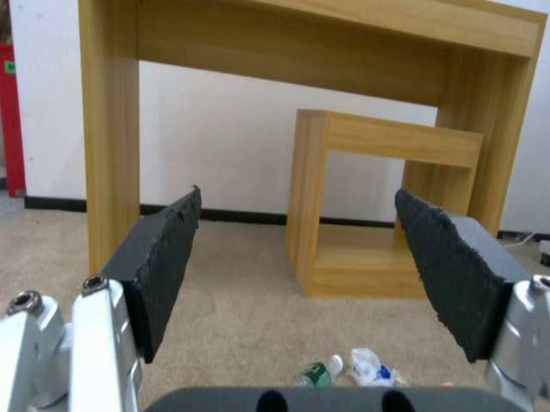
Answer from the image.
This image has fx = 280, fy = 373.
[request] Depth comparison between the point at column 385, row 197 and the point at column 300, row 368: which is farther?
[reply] The point at column 385, row 197 is more distant.
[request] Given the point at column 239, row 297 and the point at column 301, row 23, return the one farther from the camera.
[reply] It would be the point at column 301, row 23.
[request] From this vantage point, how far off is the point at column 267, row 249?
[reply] I'd say 122.2 cm.
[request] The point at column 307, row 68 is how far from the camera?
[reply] That's 110.2 cm.
